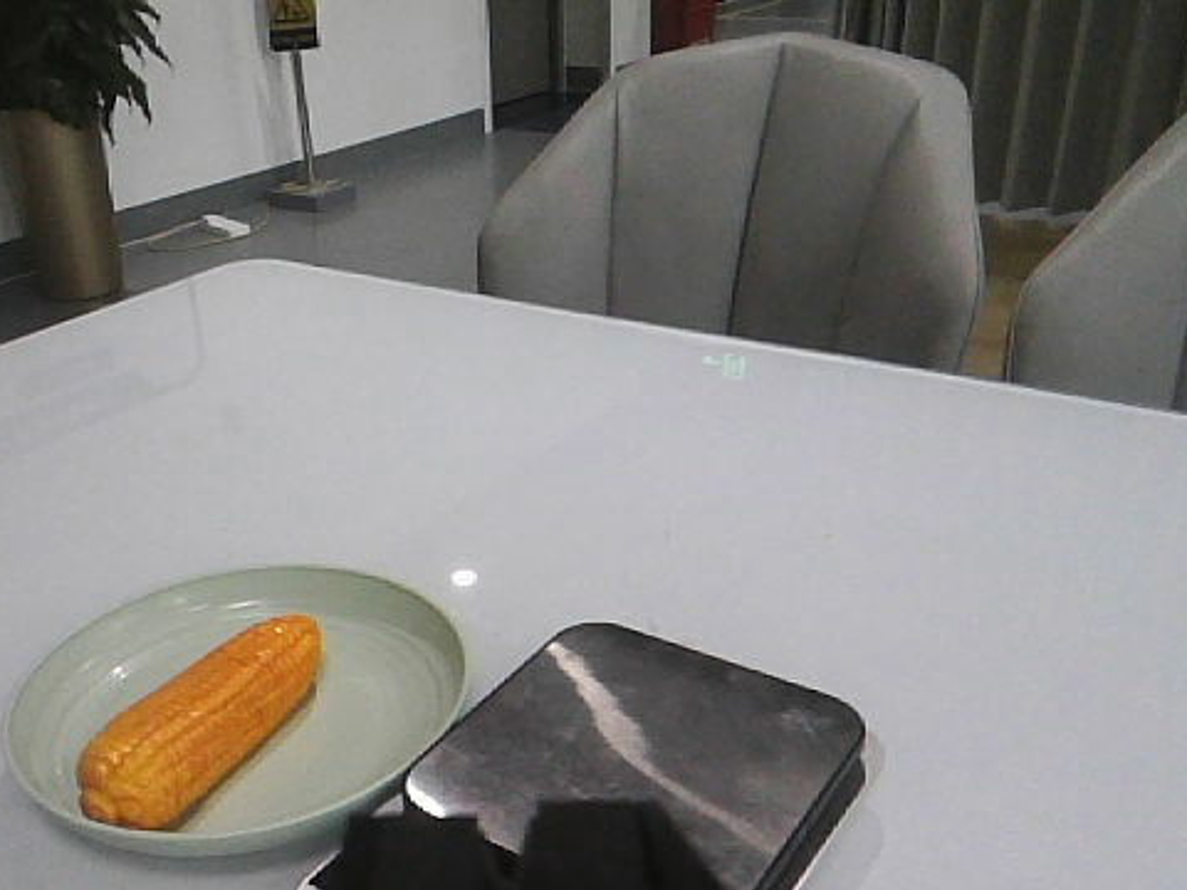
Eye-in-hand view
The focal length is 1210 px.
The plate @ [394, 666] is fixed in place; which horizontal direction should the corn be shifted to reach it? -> right
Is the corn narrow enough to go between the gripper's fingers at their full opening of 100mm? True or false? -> true
